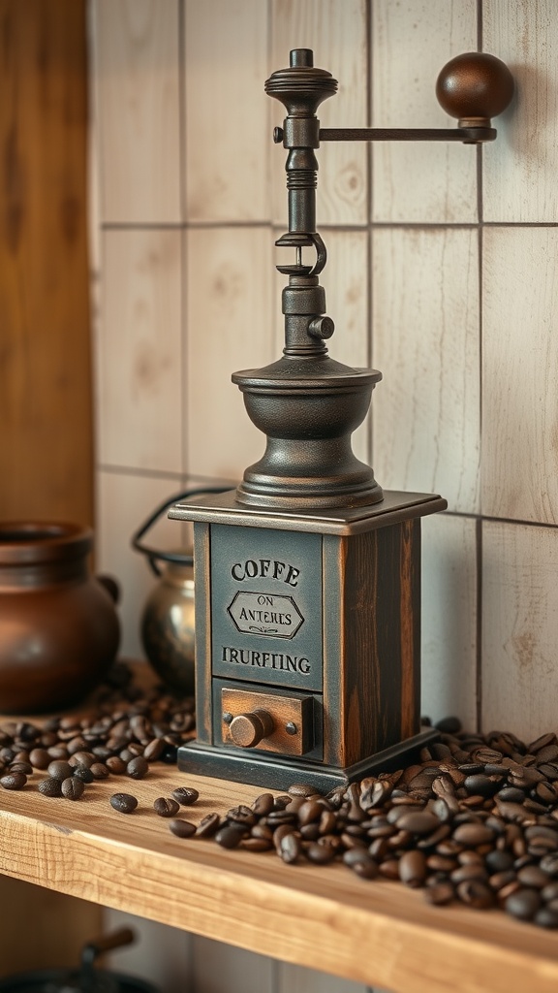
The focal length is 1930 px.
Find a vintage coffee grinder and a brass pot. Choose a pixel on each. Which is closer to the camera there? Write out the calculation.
Vintage coffee grinder: pixel (314, 521), depth ≈ 74.2 cm
Brass pot: pixel (170, 604), depth ≈ 88.4 cm
Compare the depths: 74.2 < 88.4
Closer to the camera: vintage coffee grinder
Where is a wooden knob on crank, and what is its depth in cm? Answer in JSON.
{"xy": [475, 88], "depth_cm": 77.7}
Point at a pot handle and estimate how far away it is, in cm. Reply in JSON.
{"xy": [155, 518], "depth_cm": 90.2}
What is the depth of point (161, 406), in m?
0.96
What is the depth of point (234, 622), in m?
0.78
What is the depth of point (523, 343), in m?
0.81
